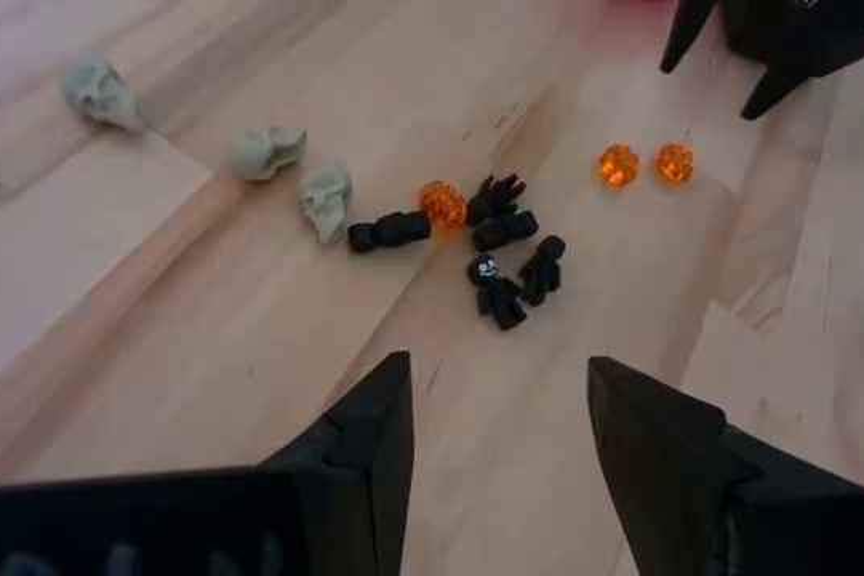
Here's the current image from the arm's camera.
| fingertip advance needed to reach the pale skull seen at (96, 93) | 0.112 m |
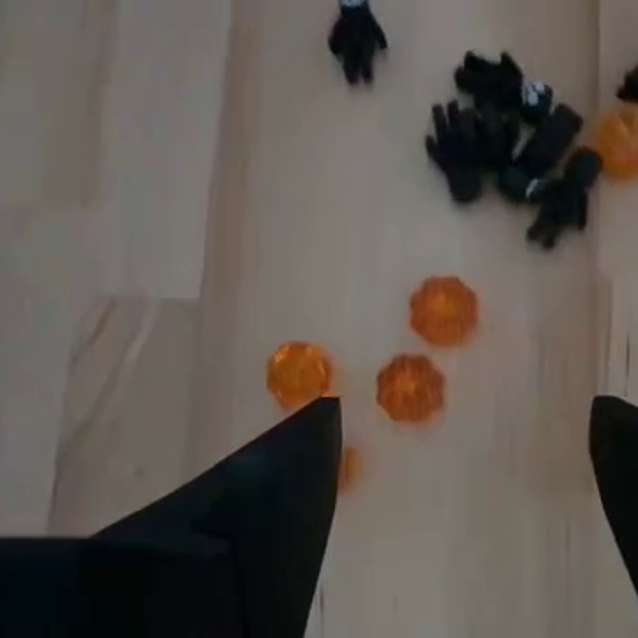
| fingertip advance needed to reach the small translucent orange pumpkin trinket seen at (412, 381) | 0.074 m |
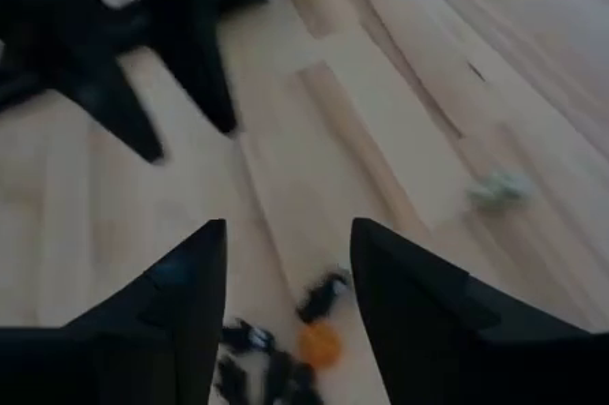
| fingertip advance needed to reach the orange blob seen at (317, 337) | 0.102 m |
